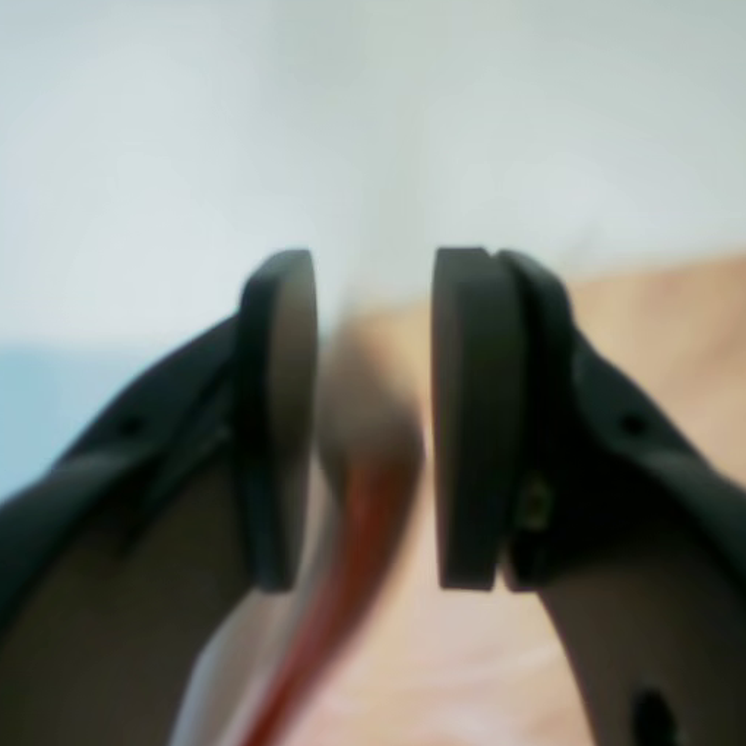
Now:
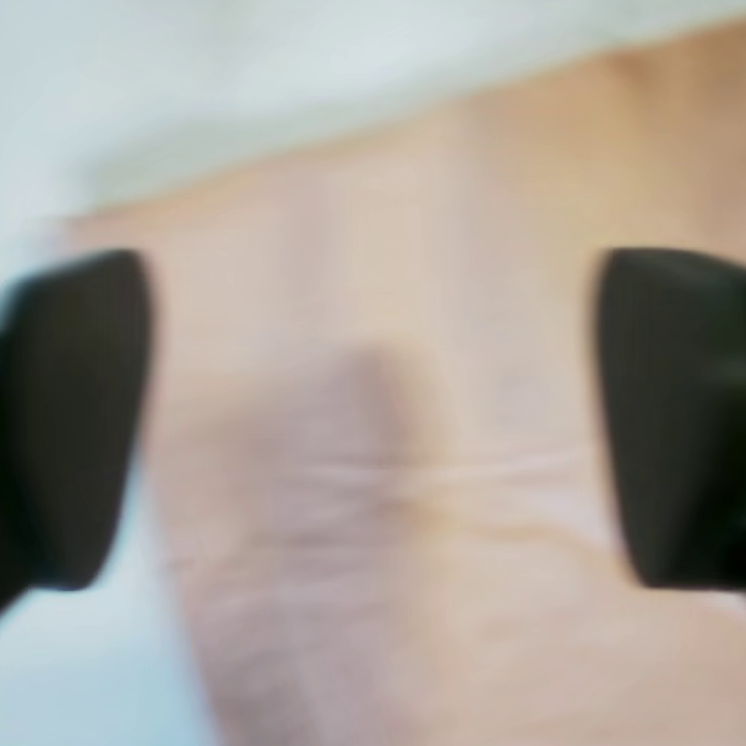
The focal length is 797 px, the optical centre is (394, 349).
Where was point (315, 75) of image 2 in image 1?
[300, 230]
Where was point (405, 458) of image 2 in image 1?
[354, 627]
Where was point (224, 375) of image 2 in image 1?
hidden
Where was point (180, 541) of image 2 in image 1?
hidden
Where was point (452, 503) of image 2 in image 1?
[396, 677]
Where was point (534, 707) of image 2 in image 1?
out of view
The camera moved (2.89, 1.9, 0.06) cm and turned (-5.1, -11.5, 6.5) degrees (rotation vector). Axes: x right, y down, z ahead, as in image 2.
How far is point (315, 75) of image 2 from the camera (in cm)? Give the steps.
Same point in image 1: (300, 230)
Lens distortion: small
Corrected for the turn = (300, 230) rotated by (5.1, 11.5, -6.5) degrees = (443, 160)
Parallax in x = 443 - 315 = 128 px
Pixels from centre = 443 - 394 = 49 px
Depth = (focal length * move right - pixels from centre * move ahead) / parallax = (797 * 2.89 - 49 * 0.06) / 128 = (2303.33 - 2.94) / 128 = 2300.39 / 128 = 18.0 cm
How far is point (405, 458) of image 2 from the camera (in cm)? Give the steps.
Same point in image 1: (354, 627)
Lens distortion: small
Corrected for the turn = (354, 627) rotated by (5.1, 11.5, -6.5) degrees = (541, 546)
Parallax in x = 541 - 405 = 136 px
Pixels from centre = 541 - 394 = 147 px
Depth = (focal length * move right - pixels from centre * move ahead) / parallax = (797 * 2.89 - 147 * 0.06) / 136 = (2303.33 - 8.82) / 136 = 2294.51 / 136 = 16.9 cm
